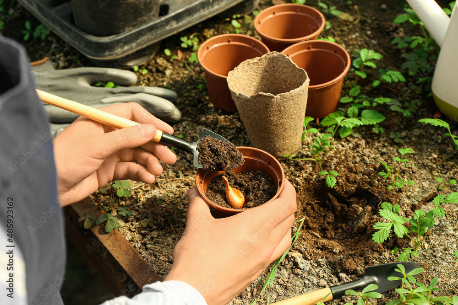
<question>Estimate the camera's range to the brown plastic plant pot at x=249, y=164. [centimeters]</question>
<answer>48.3 cm</answer>
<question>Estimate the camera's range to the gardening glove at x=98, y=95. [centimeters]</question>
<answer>61.1 cm</answer>
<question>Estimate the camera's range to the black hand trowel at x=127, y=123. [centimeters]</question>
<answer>42.8 cm</answer>
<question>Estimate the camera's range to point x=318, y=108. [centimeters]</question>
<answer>56.2 cm</answer>
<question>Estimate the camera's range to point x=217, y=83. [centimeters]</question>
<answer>57.0 cm</answer>
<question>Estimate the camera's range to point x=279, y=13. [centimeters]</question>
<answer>64.5 cm</answer>
